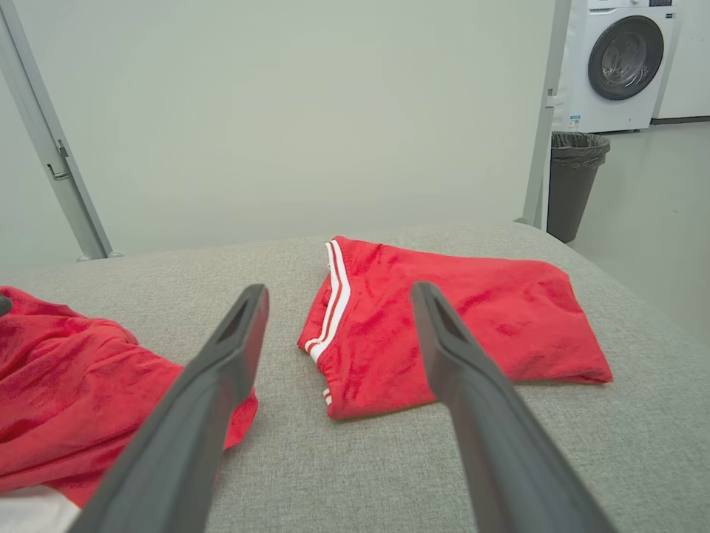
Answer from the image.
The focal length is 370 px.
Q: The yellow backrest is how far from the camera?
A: Not in view.
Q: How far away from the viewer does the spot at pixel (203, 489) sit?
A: 62 mm.
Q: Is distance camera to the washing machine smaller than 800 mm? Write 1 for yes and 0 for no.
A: 0
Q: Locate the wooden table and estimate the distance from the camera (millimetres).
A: Not in the image.
